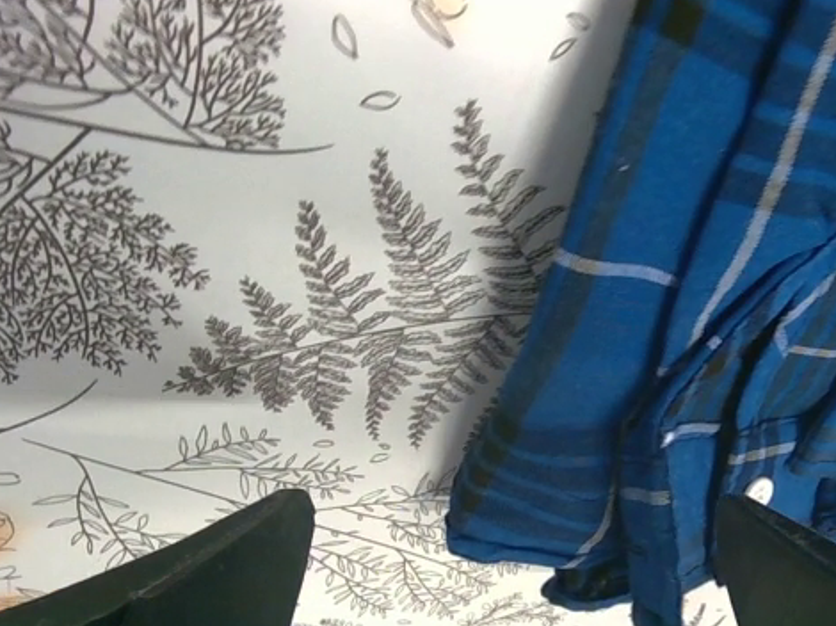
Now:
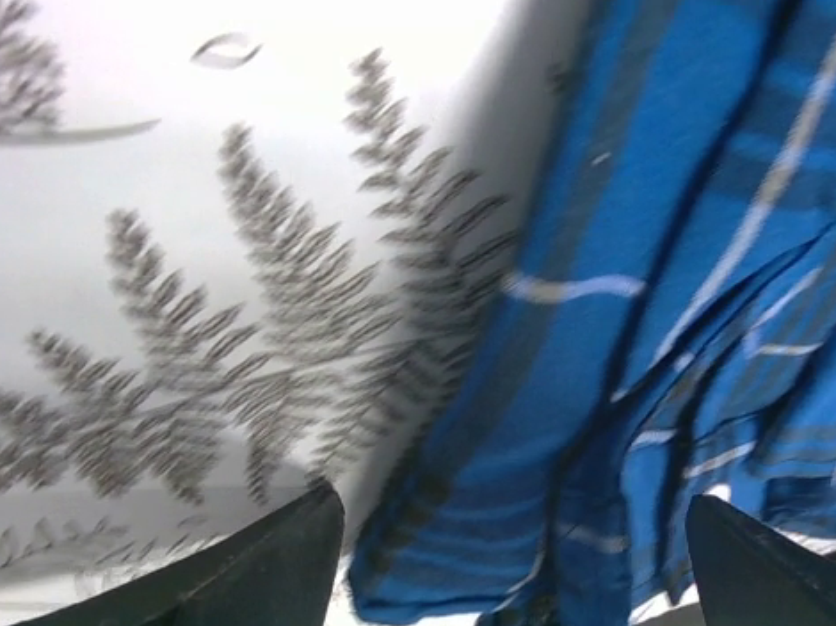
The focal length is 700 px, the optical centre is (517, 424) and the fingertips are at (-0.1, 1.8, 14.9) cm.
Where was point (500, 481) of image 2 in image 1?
[561, 430]
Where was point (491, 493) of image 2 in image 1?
[555, 440]
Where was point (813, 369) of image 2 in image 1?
out of view
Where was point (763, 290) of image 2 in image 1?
[781, 286]
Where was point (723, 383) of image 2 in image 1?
[760, 378]
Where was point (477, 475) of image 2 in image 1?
[541, 419]
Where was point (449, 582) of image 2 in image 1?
[524, 527]
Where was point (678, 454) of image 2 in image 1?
[724, 443]
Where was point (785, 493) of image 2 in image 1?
[833, 499]
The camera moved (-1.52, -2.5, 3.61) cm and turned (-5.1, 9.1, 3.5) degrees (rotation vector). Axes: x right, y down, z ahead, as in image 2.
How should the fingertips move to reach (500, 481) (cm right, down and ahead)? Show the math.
Same point in image 1: (561, 430)
Lens distortion: small
Without the rotation = (561, 430) rotated by (5.1, -9.1, -3.5) degrees = (448, 368)
Parallax in y = 368 − 481 = -113 px
Pixels from centre = 368 − 424 = -56 px
Depth = (focal length × move down − pixels from centre × move ahead) ÷ parallax = (700 × (-2.5) − (-56) × 3.61) ÷ (-113) = (-1750 − (-202.16)) ÷ (-113) = -1547.84 ÷ (-113) = 13.7 cm
Right of the camera = (x − centre x) × depth ÷ focal length = (500 − 517) × 13.7 ÷ 700 = -0.3 cm
Down from the camera = (y − centre y) × depth ÷ focal length = (481 − 424) × 13.7 ÷ 700 = 1.1 cm
From the fingertips = (right, down, depth) − fingertips = (-0.3, 1.1, 13.7) − (-0.1, 1.8, 14.9) = (-0.2, -0.7, -1.2) cm
If I closed now, would that point be between the fingertips? maybe
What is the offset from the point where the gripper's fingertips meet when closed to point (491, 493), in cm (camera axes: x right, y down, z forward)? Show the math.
Same point in image 1: (555, 440)
Lens distortion: small
Without the rotation = (555, 440) rotated by (5.1, -9.1, -3.5) degrees = (442, 379)
Parallax in y = 379 − 493 = -114 px
Pixels from centre = 379 − 424 = -45 px
Depth = (focal length × move down − pixels from centre × move ahead) ÷ parallax = (700 × (-2.5) − (-45) × 3.61) ÷ (-114) = (-1750 − (-162.45)) ÷ (-114) = -1587.55 ÷ (-114) = 13.9 cm
Right of the camera = (x − centre x) × depth ÷ focal length = (491 − 517) × 13.9 ÷ 700 = -0.5 cm
Down from the camera = (y − centre y) × depth ÷ focal length = (493 − 424) × 13.9 ÷ 700 = 1.4 cm
From the fingertips = (right, down, depth) − fingertips = (-0.5, 1.4, 13.9) − (-0.1, 1.8, 14.9) = (-0.4, -0.4, -1.0) cm
If I closed now, would that point be between the fingertips? maybe
